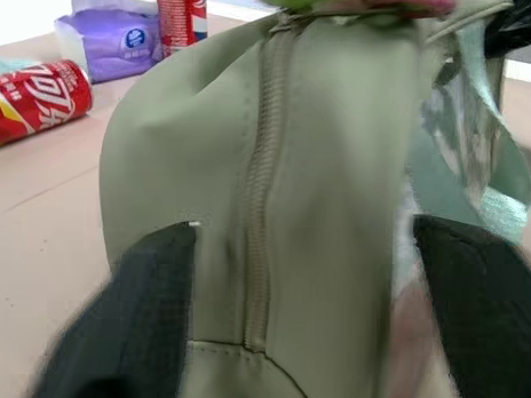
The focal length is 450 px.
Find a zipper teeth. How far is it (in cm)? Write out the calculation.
Pixel: (278, 49)
Endpoints: (248, 348), (279, 31)
Size in the image = sqrt((279 - 248)^2 + (348 - 31)^2) = 319 px
Physical size ≈ 8.9 cm
Depth = focal length * physical size / size in the image = 450 * 8.9 / 319 = 12.6 cm
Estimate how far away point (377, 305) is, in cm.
10.3
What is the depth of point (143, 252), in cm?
8.9
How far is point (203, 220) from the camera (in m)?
0.124
